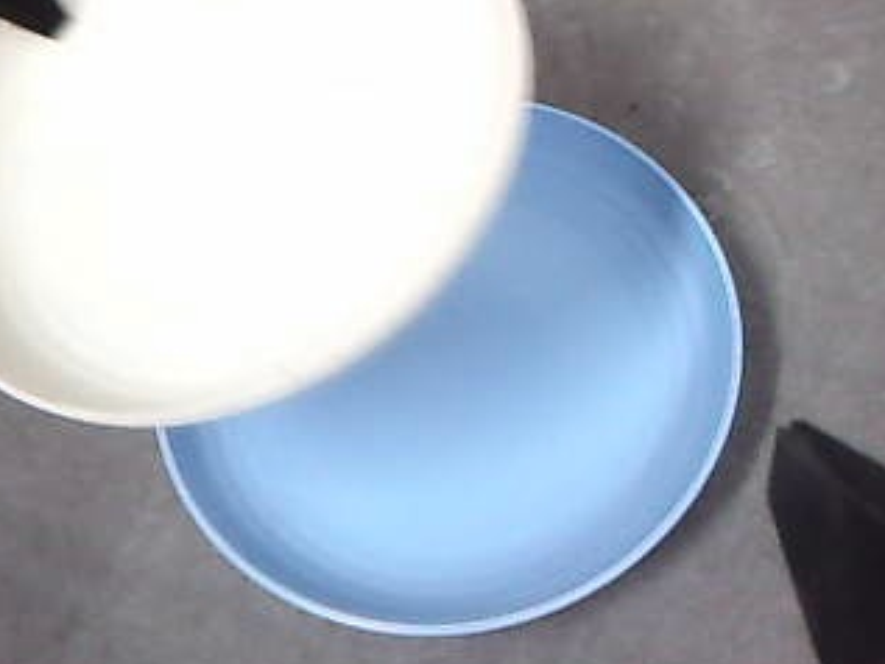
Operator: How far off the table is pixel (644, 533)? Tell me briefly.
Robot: It's 18 mm up.
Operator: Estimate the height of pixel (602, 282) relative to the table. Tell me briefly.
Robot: Its height is 0 mm.
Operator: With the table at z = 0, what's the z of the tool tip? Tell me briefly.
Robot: I'd estimate 288 mm.
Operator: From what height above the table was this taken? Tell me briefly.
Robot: The camera is at 403 mm.
